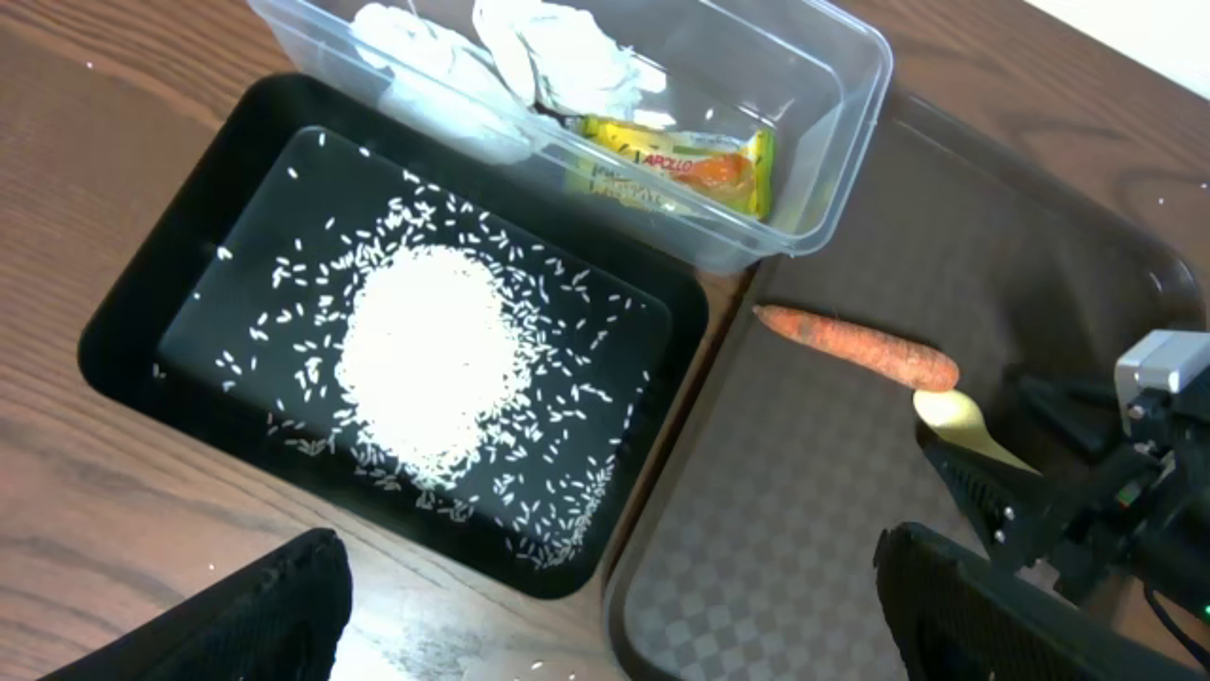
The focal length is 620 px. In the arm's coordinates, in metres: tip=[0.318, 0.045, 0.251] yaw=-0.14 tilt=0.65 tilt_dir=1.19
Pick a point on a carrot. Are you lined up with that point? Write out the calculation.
Carrot: pixel (904, 360)
Where the gripper would land if lowered vertically: (525, 476)
Error right in the picture ~ 0.231 m
Error up in the picture ~ 0.070 m
Picture right, in the arm's axes = (cos(yaw), sin(yaw)) = (cos(-0.14), sin(-0.14)) = (0.990, -0.140)
Picture up, in the arm's axes = (-sin(yaw), cos(yaw)) = (0.140, 0.990)
Move = error right * picture right + error up * picture up = 0.231 * (0.990, -0.140) + 0.070 * (0.140, 0.990) = (0.238, 0.037) m
Goal = tip + move = (0.318, 0.045) + (0.238, 0.037) = (0.556, 0.082) m
Length of the move = sqrt(0.238**2 + 0.037**2) = 0.241 m
Lined up (within 0.02 m)? 0.241 >= 0.02, so no
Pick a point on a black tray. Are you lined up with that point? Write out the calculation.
Black tray: pixel (309, 161)
Where the gripper would land if lowered vertically: (525, 476)
Error right in the picture ~ -0.129 m
Error up in the picture ~ 0.177 m
Picture right, in the arm's axes = (cos(yaw), sin(yaw)) = (cos(-0.14), sin(-0.14)) = (0.990, -0.140)
Picture up, in the arm's axes = (-sin(yaw), cos(yaw)) = (0.140, 0.990)
Move = error right * picture right + error up * picture up = -0.129 * (0.990, -0.140) + 0.177 * (0.140, 0.990) = (-0.103, 0.193) m
Goal = tip + move = (0.318, 0.045) + (-0.103, 0.193) = (0.215, 0.238) m
Length of the move = sqrt((-0.103)**2 + 0.193**2) = 0.219 m
Lined up (within 0.02 m)? 0.219 >= 0.02, so no
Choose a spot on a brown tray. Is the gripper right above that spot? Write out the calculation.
Brown tray: pixel (976, 261)
Where the gripper would land if lowered vertically: (525, 476)
Error right in the picture ~ 0.301 m
Error up in the picture ~ 0.141 m
Picture right, in the arm's axes = (cos(yaw), sin(yaw)) = (cos(-0.14), sin(-0.14)) = (0.990, -0.140)
Picture up, in the arm's axes = (-sin(yaw), cos(yaw)) = (0.140, 0.990)
Move = error right * picture right + error up * picture up = 0.301 * (0.990, -0.140) + 0.141 * (0.140, 0.990) = (0.318, 0.097) m
Goal = tip + move = (0.318, 0.045) + (0.318, 0.097) = (0.636, 0.142) m
Length of the move = sqrt(0.318**2 + 0.097**2) = 0.332 m
Lined up (within 0.02 m)? 0.332 >= 0.02, so no
